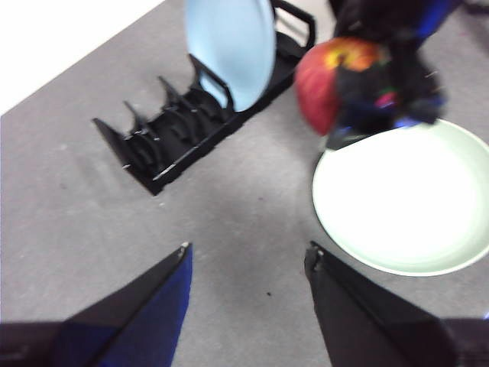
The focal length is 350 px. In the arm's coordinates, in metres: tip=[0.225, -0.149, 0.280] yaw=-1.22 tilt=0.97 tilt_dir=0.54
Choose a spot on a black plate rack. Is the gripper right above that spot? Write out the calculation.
Black plate rack: pixel (162, 144)
Where the gripper would land: (323, 354)
Gap right in the picture ≈ -0.207 m
Gap up in the picture ≈ 0.294 m
Picture right, in the arm's axes = (cos(yaw), sin(yaw)) = (cos(-1.22), sin(-1.22)) = (0.344, -0.939)
Picture up, in the arm's axes = (-sin(yaw), cos(yaw)) = (0.939, 0.344)
Move = gap right * picture right + gap up * picture up = -0.207 * (0.344, -0.939) + 0.294 * (0.939, 0.344) = (0.205, 0.296) m
New position = tip + move = (0.225, -0.149) + (0.205, 0.296) = (0.430, 0.147) m
Distance to move = sqrt(0.205^2 + 0.296^2) = 0.360 m
Lined up (within 0.02 m)? 0.360 >= 0.02, so no
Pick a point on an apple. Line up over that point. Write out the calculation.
Apple: pixel (315, 76)
Where the gripper would land: (323, 354)
Gap right in the picture ≈ 0.034 m (measured parallel to the ground, though from here the point appears left of the landing spot)
Gap up in the picture ≈ 0.160 m
Picture right, in the arm's axes = (cos(yaw), sin(yaw)) = (cos(-1.22), sin(-1.22)) = (0.344, -0.939)
Picture up, in the arm's axes = (-sin(yaw), cos(yaw)) = (0.939, 0.344)
Move = gap right * picture right + gap up * picture up = 0.034 * (0.344, -0.939) + 0.160 * (0.939, 0.344) = (0.162, 0.023) m
New position = tip + move = (0.225, -0.149) + (0.162, 0.023) = (0.387, -0.126) m
Distance to move = sqrt(0.162^2 + 0.023^2) = 0.164 m
Lined up to begin with (within 0.02 m)? 0.164 >= 0.02, so no
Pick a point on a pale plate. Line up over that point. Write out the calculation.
Pale plate: pixel (401, 195)
Where the gripper would land: (323, 354)
Gap right in the picture ≈ 0.111 m
Gap up in the picture ≈ 0.164 m
Picture right, in the arm's axes = (cos(yaw), sin(yaw)) = (cos(-1.22), sin(-1.22)) = (0.344, -0.939)
Picture up, in the arm's axes = (-sin(yaw), cos(yaw)) = (0.939, 0.344)
Move = gap right * picture right + gap up * picture up = 0.111 * (0.344, -0.939) + 0.164 * (0.939, 0.344) = (0.192, -0.048) m
New position = tip + move = (0.225, -0.149) + (0.192, -0.048) = (0.417, -0.197) m
Distance to move = sqrt(0.192^2 + (-0.048)^2) = 0.198 m
Lined up to begin with (within 0.02 m)? 0.198 >= 0.02, so no
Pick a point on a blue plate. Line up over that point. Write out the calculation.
Blue plate: pixel (230, 32)
Where the gripper would land: (323, 354)
Gap right in the picture ≈ -0.072 m
Gap up in the picture ≈ 0.402 m
Picture right, in the arm's axes = (cos(yaw), sin(yaw)) = (cos(-1.22), sin(-1.22)) = (0.344, -0.939)
Picture up, in the arm's axes = (-sin(yaw), cos(yaw)) = (0.939, 0.344)
Move = gap right * picture right + gap up * picture up = -0.072 * (0.344, -0.939) + 0.402 * (0.939, 0.344) = (0.353, 0.206) m
New position = tip + move = (0.225, -0.149) + (0.353, 0.206) = (0.578, 0.057) m
Distance to move = sqrt(0.353^2 + 0.206^2) = 0.409 m
Lined up to begin with (within 0.02 m)? 0.409 >= 0.02, so no
